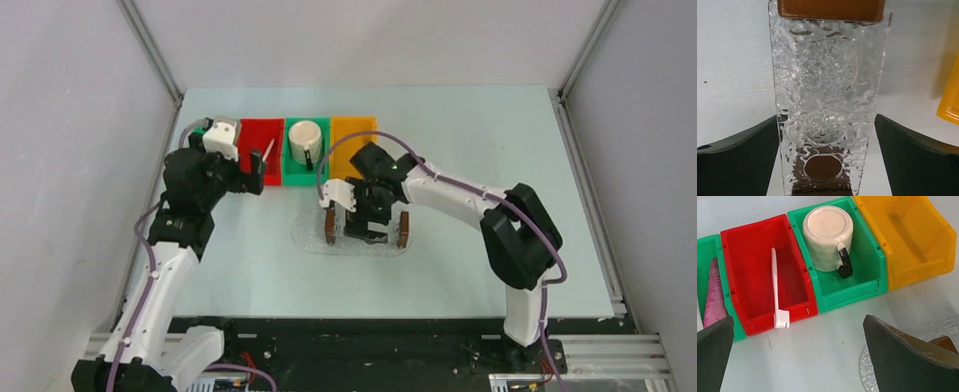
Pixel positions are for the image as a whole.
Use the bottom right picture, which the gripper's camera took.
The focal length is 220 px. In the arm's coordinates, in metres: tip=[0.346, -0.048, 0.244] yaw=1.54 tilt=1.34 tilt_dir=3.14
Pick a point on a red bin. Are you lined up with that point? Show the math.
Red bin: pixel (750, 240)
Where the gripper would land, going straight down: (816, 362)
Error right in the image ~ -0.116 m
Error up in the image ~ 0.216 m
Image right, in the arm's axes = (cos(yaw), sin(yaw)) = (cos(1.54), sin(1.54)) = (0.031, 1.000)
Image up, in the arm's axes = (-sin(yaw), cos(yaw)) = (-1.000, 0.031)
Move = error right * image right + error up * image up = -0.116 * (0.031, 1.000) + 0.216 * (-1.000, 0.031) = (-0.220, -0.109) m
New position = tip + move = (0.346, -0.048) + (-0.220, -0.109) = (0.126, -0.157) m
Distance to move = sqrt((-0.220)**2 + (-0.109)**2) = 0.246 m
Lined up (within 0.02 m)? 0.246 >= 0.02, so no
